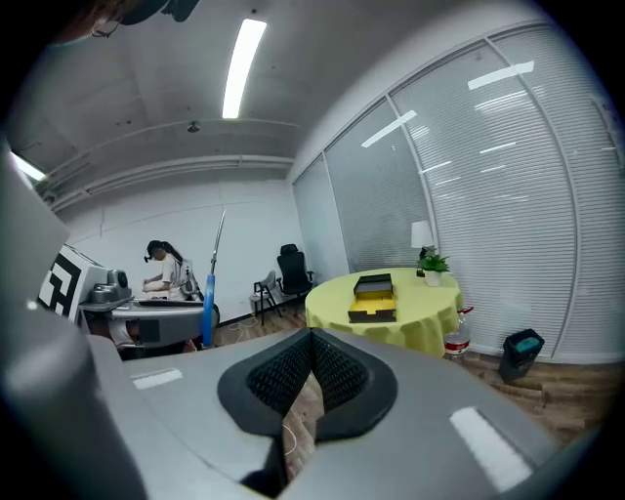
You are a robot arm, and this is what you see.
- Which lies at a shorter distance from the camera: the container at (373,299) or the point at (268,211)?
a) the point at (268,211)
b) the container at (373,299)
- b
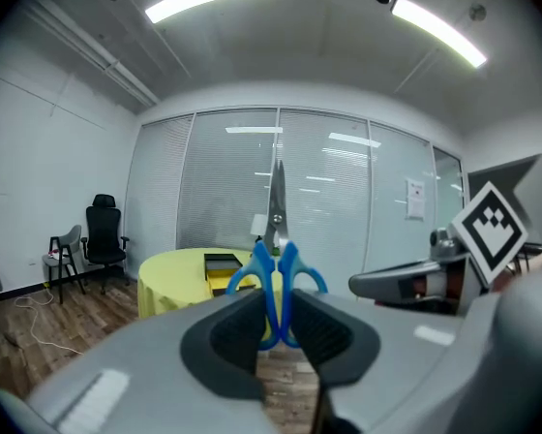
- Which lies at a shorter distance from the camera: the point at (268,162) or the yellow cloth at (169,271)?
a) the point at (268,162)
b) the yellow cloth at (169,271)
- b
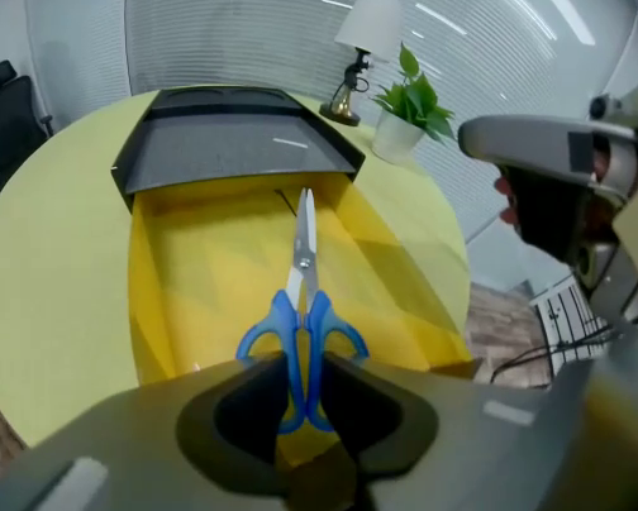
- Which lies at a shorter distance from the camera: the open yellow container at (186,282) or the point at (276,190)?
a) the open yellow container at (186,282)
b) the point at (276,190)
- a
